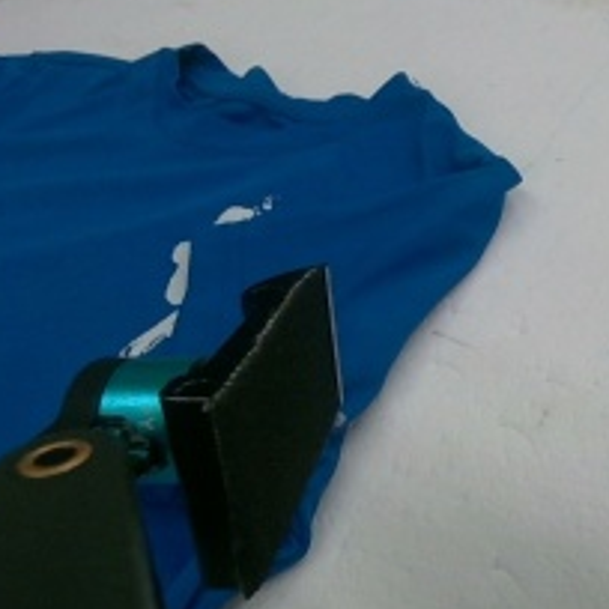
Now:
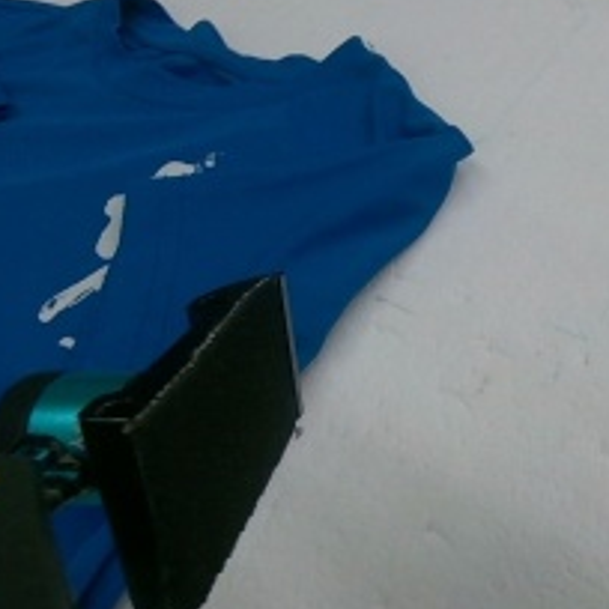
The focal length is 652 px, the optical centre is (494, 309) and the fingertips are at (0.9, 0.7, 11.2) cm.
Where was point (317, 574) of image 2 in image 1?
out of view
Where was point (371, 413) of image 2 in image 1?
[434, 450]
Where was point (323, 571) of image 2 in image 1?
out of view
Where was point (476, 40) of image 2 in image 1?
[518, 67]
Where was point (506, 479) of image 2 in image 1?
[571, 513]
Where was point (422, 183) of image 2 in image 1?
[472, 216]
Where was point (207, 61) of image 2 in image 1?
[260, 106]
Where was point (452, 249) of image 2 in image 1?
[505, 280]
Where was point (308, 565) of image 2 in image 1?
[380, 605]
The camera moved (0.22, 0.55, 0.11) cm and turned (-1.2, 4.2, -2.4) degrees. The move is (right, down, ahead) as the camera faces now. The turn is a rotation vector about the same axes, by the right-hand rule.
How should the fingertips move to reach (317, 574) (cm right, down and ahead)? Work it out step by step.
Match in image 1: out of view, so can't triangulate
Depth by eye ≈ 14.4 cm
Right of the camera = (x - centre x) · depth / focal length = (317 - 494) · 14.4 / 652 = -3.9 cm
Down from the camera = (y - centre y) · depth / focal length = (574 - 309) · 14.4 / 652 = 5.9 cm
Offset = (right, down, depth) - fingertips = (-3.9, 5.9, 14.4) - (0.9, 0.7, 11.2) = (-4.8, 5.2, 3.2) cm
Would closing now pinch that exact spot? no
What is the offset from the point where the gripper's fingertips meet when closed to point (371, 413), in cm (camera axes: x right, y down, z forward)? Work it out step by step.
Match in image 1: (434, 450)
Lens distortion: small
Without the rotation = (434, 450) rotated by (1.2, -4.2, 2.4) degrees = (380, 433)
Shift in y = 433 - 413 = 20 px
Pixels from centre = 433 - 309 = 124 px
Depth = (focal length · move down - pixels from centre · move ahead) / shift = (652 · 0.55 - 124 · 0.11) / 20 = (358.6 - 13.64) / 20 = 344.96 / 20 = 17.2 cm
Right of the camera = (x - centre x) · depth / focal length = (371 - 494) · 17.2 / 652 = -3.2 cm
Down from the camera = (y - centre y) · depth / focal length = (413 - 309) · 17.2 / 652 = 2.7 cm
Offset = (right, down, depth) - fingertips = (-3.2, 2.7, 17.2) - (0.9, 0.7, 11.2) = (-4.1, 2.0, 6.0) cm
Would closing now pinch that exact spot? no
